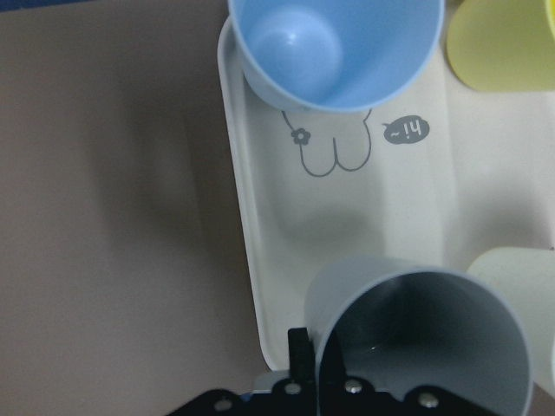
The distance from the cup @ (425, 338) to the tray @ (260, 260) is four inches.
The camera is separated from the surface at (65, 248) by eight inches.
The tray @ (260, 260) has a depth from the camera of nine inches.
